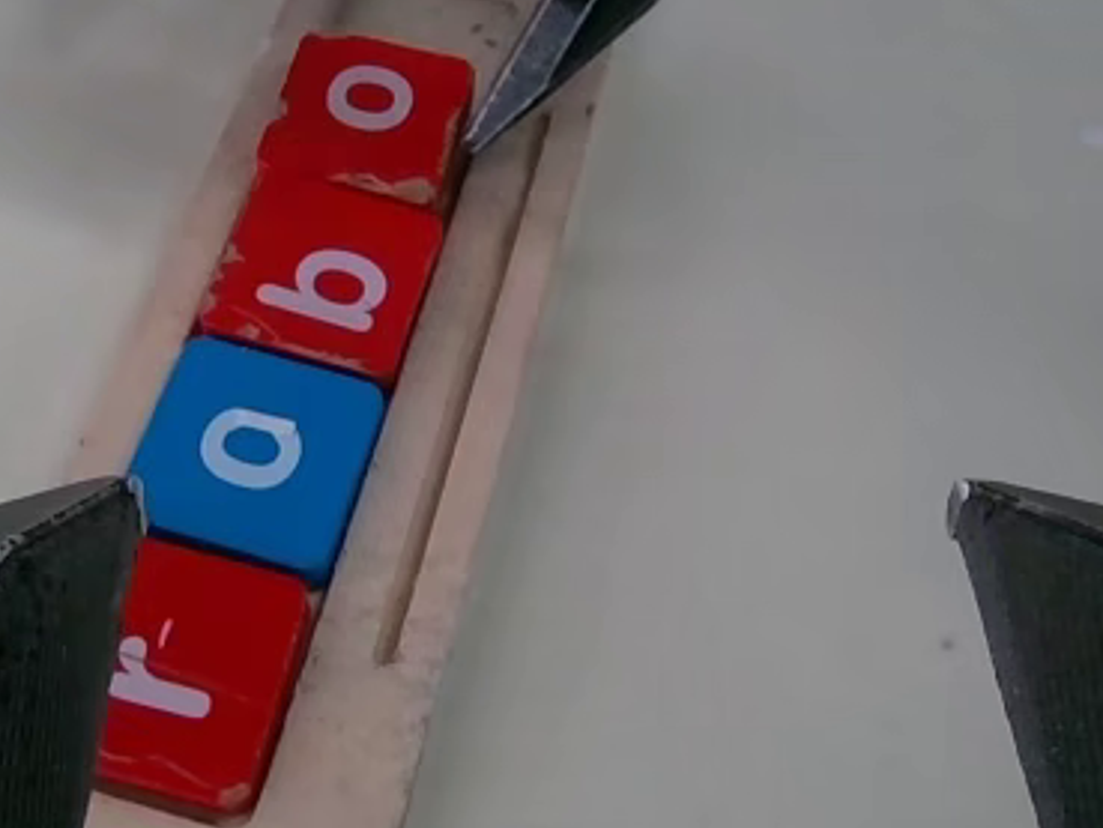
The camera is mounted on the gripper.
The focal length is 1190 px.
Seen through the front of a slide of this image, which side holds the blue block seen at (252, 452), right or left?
left
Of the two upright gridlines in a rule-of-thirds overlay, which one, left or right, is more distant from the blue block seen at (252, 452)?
right
